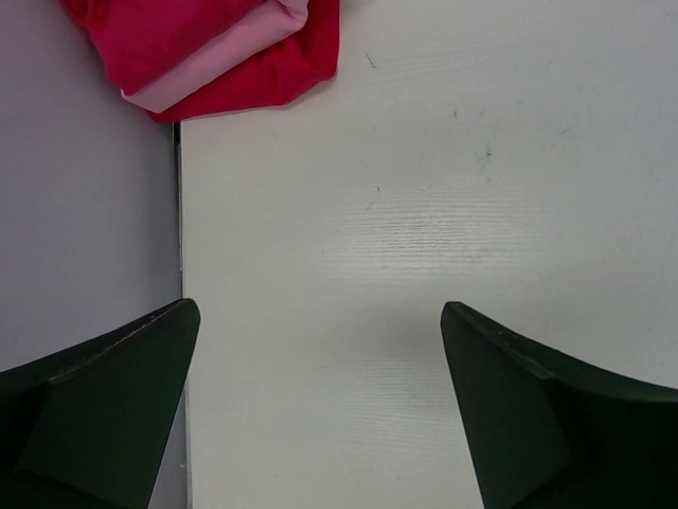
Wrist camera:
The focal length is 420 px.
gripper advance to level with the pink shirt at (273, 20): 10.7 inches
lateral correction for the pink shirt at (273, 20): left
